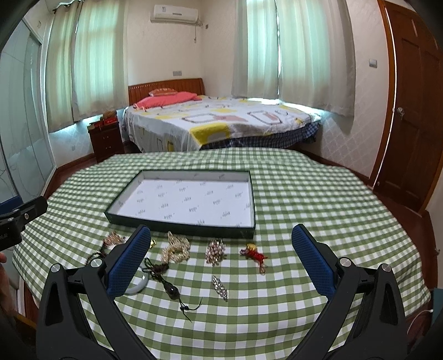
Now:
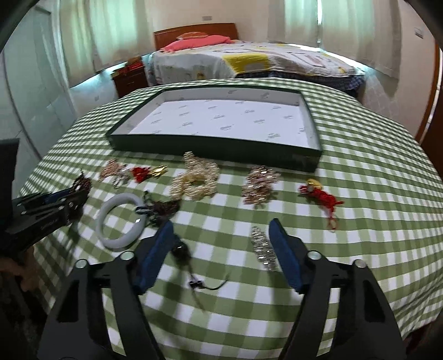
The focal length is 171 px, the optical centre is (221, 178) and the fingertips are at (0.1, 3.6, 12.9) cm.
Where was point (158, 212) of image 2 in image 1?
[156, 270]
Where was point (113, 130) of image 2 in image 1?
[109, 208]
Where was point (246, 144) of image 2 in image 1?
[206, 228]
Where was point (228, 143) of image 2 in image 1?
[195, 227]
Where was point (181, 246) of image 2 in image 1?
[173, 288]
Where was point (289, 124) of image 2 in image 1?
[238, 202]
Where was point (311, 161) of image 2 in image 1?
[249, 232]
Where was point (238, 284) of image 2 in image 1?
[207, 306]
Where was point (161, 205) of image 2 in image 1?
[158, 267]
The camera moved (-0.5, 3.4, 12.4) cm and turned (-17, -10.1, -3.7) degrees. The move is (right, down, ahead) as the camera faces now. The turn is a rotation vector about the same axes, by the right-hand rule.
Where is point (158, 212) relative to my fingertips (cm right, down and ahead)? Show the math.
Match in image 1: (156, 270)
Lens distortion: too large to triangulate
Depth by eye ≈ 16.1 cm
Right of the camera ≈ -6.4 cm
Down from the camera ≈ 3.4 cm
Offset = (right, down, depth) - fingertips = (-6.4, 3.4, 16.1) - (0.1, 3.6, 12.9) = (-6.5, -0.2, 3.2) cm
Would closing now pinch that exact spot? no
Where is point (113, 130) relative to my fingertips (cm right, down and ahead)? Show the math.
Match in image 1: (109, 208)
Lens distortion: too large to triangulate
Depth by eye ≈ 25.6 cm
Right of the camera ≈ -19.5 cm
Down from the camera ≈ -8.8 cm
Offset = (right, down, depth) - fingertips = (-19.5, -8.8, 25.6) - (0.1, 3.6, 12.9) = (-19.6, -12.4, 12.7) cm
Would closing now pinch that exact spot? no
